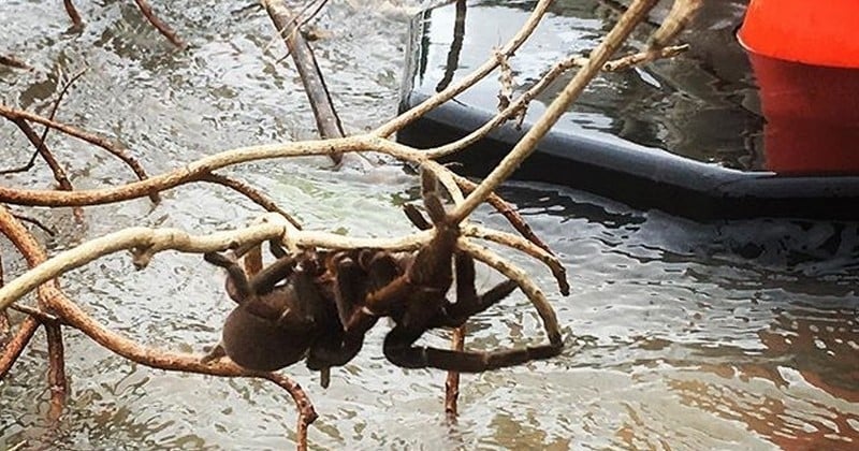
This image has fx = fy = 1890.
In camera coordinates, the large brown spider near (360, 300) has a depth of 69.0 cm.
